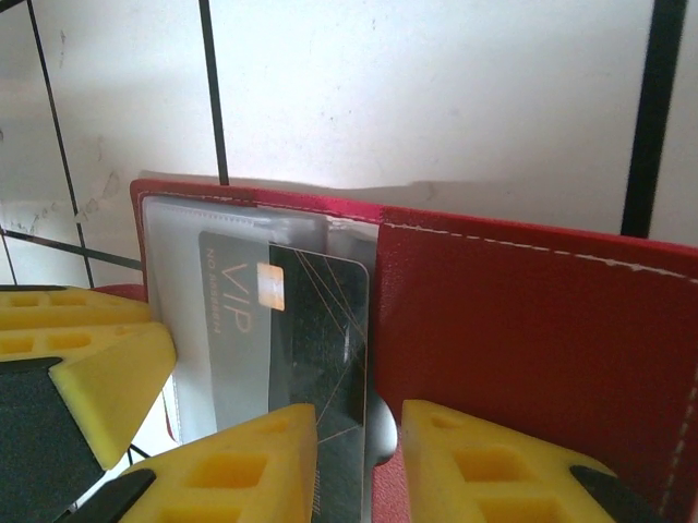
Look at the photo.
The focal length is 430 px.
> What does the arm have to do, in the gripper's frame, to bring its fingertips to the VIP card located at 322,316?
0.8 cm to the left, 1.8 cm up and 1.5 cm forward to get there.
